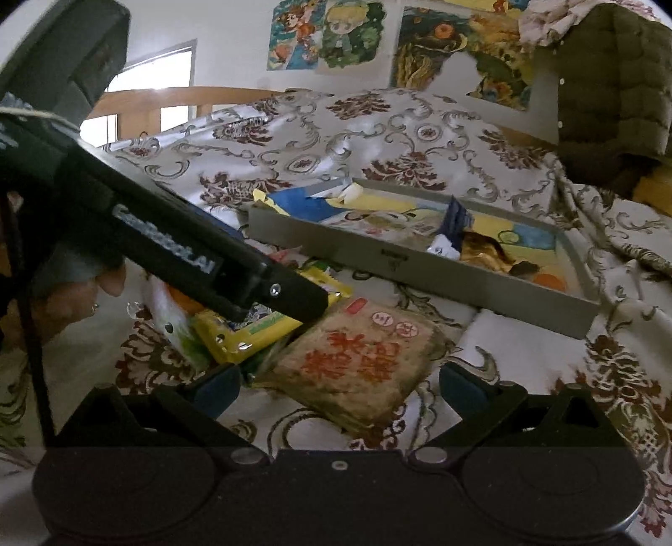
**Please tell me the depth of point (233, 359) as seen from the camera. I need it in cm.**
About 17.5 centimetres.

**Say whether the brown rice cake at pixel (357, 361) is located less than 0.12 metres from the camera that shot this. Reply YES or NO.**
NO.

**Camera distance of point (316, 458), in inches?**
About 2.2 inches.

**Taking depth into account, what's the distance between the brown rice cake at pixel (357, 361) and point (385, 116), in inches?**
About 26.5 inches.

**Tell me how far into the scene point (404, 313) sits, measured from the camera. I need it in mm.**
About 227 millimetres.

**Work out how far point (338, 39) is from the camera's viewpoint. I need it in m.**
About 0.965 metres.

